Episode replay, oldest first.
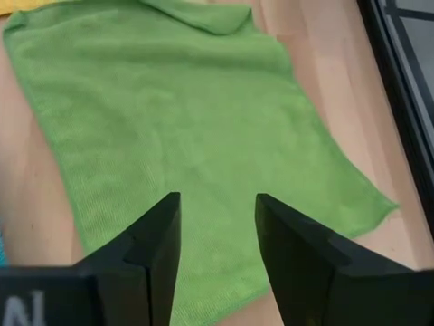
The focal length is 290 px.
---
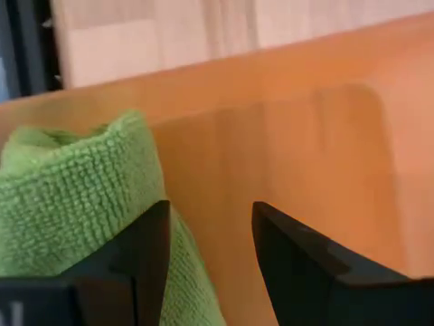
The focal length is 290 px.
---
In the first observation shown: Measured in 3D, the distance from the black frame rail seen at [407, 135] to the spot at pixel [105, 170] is 364 millimetres.
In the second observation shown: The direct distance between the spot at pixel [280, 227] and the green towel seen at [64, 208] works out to 63 millimetres.
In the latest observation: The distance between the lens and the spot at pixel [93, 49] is 133 millimetres.
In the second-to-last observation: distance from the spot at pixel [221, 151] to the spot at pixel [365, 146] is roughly 184 millimetres
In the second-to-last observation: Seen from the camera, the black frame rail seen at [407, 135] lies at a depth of 386 millimetres.
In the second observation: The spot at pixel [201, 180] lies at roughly 144 millimetres from the camera.
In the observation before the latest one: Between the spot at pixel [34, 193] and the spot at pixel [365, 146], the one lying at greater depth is the spot at pixel [365, 146].
